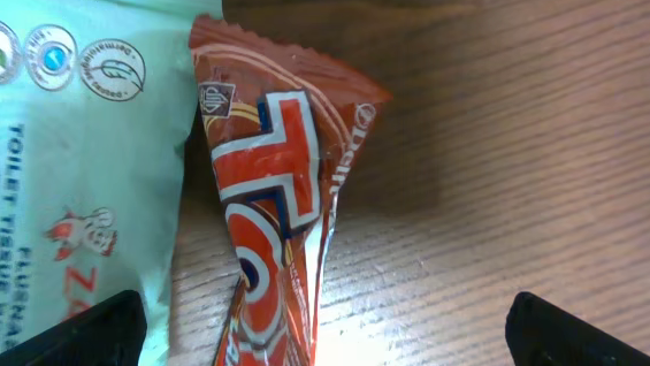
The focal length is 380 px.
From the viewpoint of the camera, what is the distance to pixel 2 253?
0.09 meters

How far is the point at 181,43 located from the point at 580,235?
0.15m

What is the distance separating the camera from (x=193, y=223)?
119 millimetres

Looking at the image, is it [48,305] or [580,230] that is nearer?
[48,305]

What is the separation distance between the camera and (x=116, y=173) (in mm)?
90

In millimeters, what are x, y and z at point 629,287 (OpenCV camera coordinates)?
(115, 39, 140)

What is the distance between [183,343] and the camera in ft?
0.40

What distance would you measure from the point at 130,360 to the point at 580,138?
15.4cm

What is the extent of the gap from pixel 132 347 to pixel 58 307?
20mm

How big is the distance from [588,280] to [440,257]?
0.194 ft

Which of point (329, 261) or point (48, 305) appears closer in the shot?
point (48, 305)

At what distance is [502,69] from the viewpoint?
123mm

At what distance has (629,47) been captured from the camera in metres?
0.13

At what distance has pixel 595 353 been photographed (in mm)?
65

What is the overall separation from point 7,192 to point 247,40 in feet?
0.22

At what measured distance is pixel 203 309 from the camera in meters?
0.12

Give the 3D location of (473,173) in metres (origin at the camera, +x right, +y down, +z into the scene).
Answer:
(0.050, -0.003, 0.127)

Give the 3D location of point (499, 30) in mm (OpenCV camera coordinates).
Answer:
(57, -50, 121)

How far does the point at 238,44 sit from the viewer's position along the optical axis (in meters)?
0.09

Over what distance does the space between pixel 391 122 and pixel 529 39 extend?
54 mm
